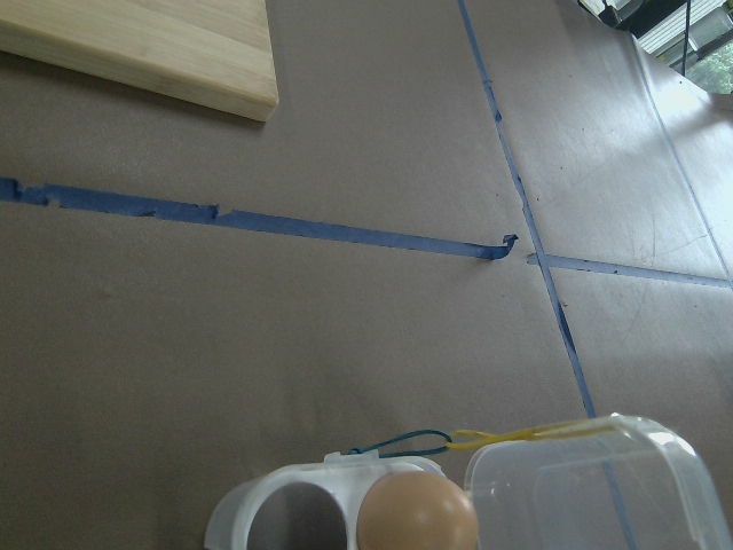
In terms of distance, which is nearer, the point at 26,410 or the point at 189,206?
the point at 26,410

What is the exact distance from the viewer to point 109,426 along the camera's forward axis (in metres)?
0.194

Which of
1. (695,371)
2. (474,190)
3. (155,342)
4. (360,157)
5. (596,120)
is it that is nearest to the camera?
(155,342)

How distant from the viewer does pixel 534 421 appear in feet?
1.118

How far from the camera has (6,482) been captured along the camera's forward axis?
170 millimetres

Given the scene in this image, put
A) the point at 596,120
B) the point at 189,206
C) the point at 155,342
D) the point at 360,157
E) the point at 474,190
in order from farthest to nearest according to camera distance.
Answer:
1. the point at 596,120
2. the point at 474,190
3. the point at 360,157
4. the point at 189,206
5. the point at 155,342

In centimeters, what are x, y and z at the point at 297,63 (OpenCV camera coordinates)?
(-4.4, -13.5, 33.4)

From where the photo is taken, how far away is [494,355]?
1.118ft

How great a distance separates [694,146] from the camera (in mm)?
820

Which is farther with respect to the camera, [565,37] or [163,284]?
[565,37]

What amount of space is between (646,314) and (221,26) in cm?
43.3

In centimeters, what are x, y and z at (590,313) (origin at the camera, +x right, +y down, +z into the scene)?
(18.2, 2.9, 43.4)

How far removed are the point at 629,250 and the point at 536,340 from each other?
0.220m

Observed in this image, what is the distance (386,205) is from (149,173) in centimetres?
14.4

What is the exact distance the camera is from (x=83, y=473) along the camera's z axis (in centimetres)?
18.4

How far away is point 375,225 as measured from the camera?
321 millimetres

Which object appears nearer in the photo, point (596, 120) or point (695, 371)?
point (695, 371)

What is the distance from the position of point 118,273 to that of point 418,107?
10.29 inches

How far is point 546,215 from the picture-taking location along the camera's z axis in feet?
1.484

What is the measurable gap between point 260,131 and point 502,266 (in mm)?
194

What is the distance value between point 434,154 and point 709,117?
0.821 meters

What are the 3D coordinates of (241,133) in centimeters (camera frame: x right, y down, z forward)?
(-6.7, -7.7, 28.5)

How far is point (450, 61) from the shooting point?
455 millimetres
